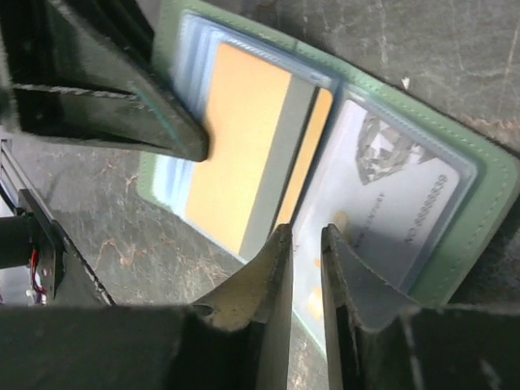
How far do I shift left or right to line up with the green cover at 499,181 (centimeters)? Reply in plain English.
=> To be in line with the green cover at 499,181, the fingertips should slide 5.3 centimeters to the right.
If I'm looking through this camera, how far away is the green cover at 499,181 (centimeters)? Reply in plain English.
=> The estimated depth of the green cover at 499,181 from the camera is 11.4 centimeters.
